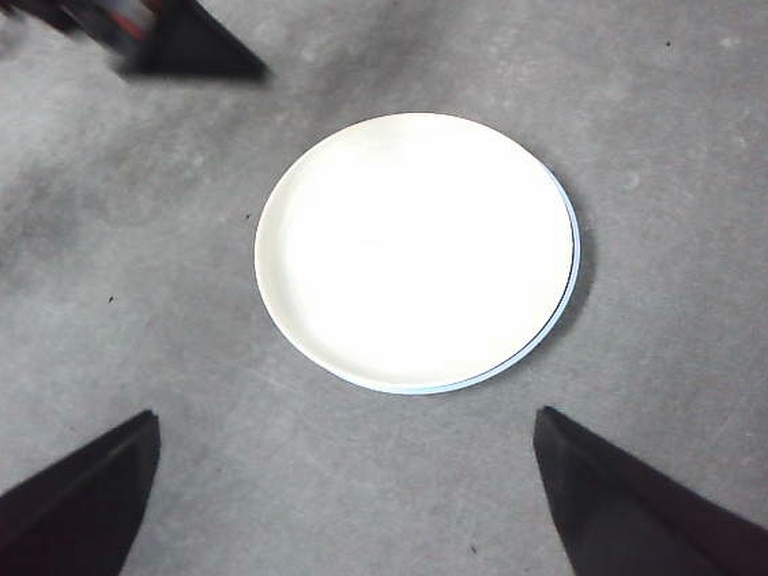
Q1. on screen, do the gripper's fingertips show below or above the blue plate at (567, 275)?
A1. In the picture, the gripper's fingertips are below the blue plate at (567, 275).

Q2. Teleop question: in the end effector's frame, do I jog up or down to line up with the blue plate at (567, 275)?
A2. Shift down.

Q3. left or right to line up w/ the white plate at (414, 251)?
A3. It's right for the white plate at (414, 251).

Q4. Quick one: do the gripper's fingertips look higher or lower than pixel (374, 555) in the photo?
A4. The gripper's fingertips are higher in the photo.

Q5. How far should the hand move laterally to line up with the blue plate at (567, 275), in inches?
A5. 5.2 inches to the right.

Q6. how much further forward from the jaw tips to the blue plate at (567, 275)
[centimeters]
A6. Approximately 24.3 centimeters.

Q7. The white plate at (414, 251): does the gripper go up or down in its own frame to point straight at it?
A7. It's down.

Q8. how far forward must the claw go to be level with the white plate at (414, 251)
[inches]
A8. 11.7 inches from the fingertips.

